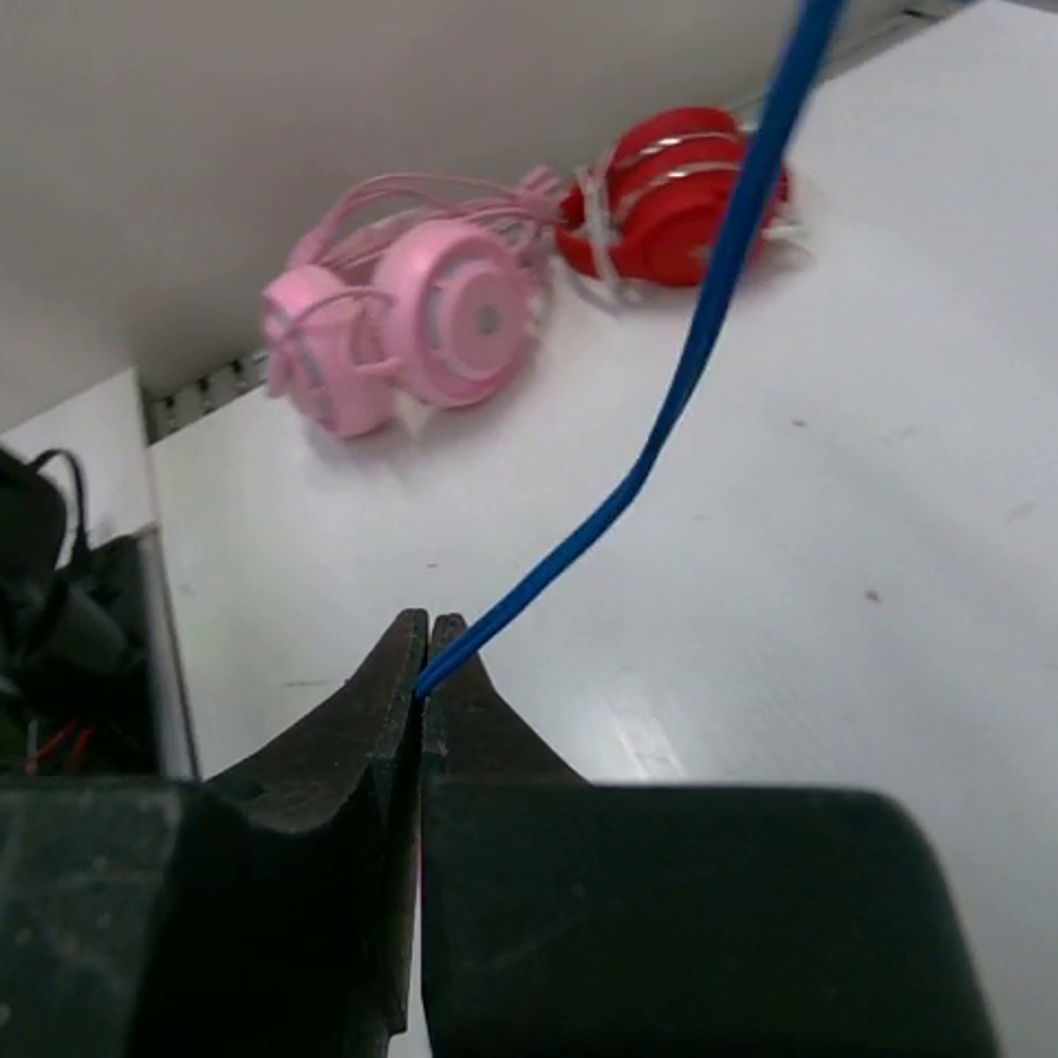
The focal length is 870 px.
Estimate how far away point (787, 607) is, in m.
0.372
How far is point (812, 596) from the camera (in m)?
0.371
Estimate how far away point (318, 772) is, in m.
0.080
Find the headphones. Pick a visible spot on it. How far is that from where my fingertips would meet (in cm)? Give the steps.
Where the fingertips would meet: pixel (430, 634), depth ≈ 14.9 cm
Headphones: pixel (413, 303), depth ≈ 45.4 cm
Forward = object depth − fingertip depth = 45.4 − 14.9 = 30.5 cm
Right of the fingertips ≈ -2.1 cm
Down from the fingertips ≈ -13.4 cm
Total distance = √(forward² + right² + down²) = √(30.5² + (-2.1)² + (-13.4)²) = 33.4 cm
